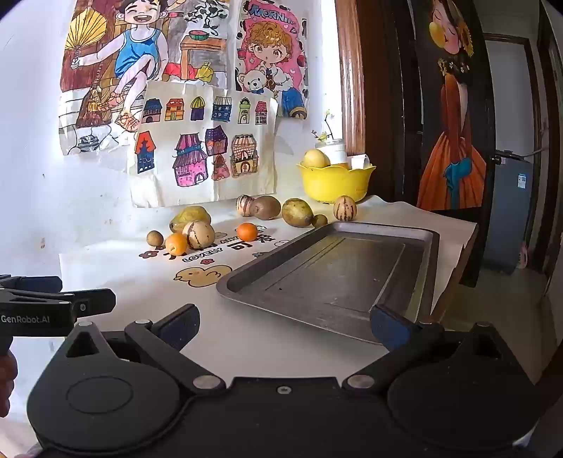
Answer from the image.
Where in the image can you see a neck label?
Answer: Neck label not visible.
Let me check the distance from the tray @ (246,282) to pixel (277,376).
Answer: About 138 millimetres.
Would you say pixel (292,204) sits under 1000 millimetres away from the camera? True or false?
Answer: True.
